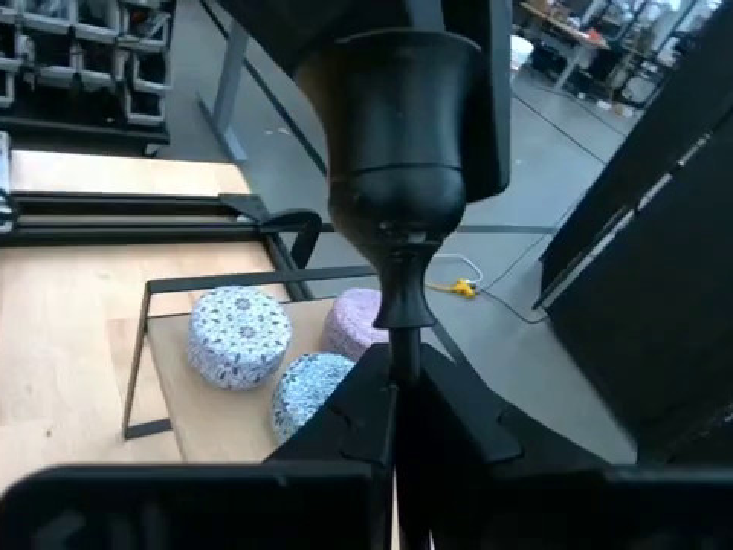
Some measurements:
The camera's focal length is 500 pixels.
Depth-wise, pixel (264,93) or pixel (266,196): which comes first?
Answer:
Pixel (266,196) is closer.
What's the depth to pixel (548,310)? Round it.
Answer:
It's 2.4 m away.
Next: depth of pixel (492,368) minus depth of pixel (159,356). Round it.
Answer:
It's 1.7 m farther away.
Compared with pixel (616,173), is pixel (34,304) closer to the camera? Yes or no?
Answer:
Yes.
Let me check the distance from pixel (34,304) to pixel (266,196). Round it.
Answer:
About 1.9 m, straight-line.
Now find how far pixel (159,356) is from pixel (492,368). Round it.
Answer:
It's about 1.8 m.
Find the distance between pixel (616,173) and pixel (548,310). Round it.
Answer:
0.7 m
